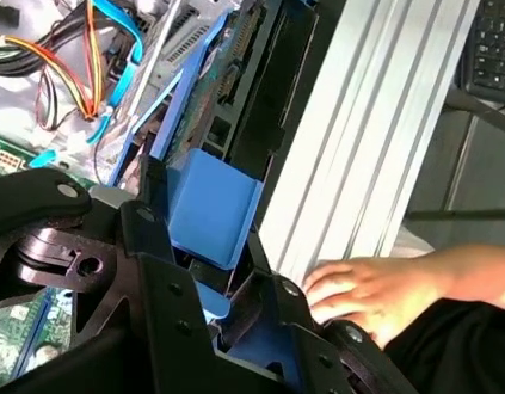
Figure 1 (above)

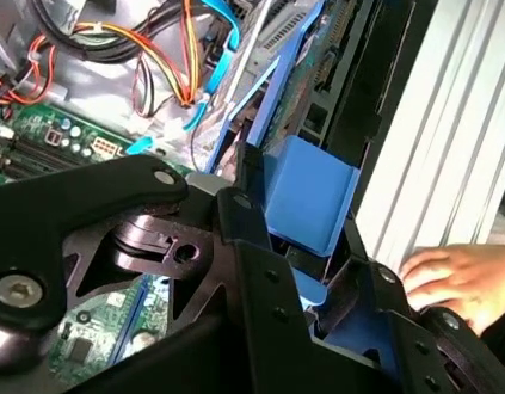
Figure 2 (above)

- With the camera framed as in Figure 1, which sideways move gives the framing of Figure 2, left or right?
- left
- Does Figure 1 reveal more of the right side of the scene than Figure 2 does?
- yes
